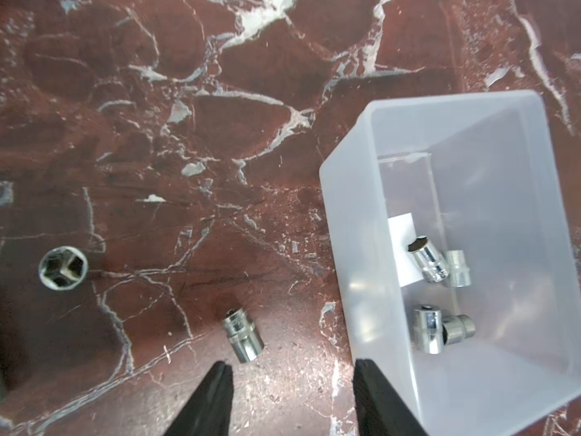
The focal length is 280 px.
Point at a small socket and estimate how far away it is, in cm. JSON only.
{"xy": [243, 339], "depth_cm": 16.0}
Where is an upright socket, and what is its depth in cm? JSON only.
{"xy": [63, 267], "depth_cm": 12.0}
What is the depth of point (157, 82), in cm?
15.9
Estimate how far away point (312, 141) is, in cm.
18.3
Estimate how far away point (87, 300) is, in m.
0.141
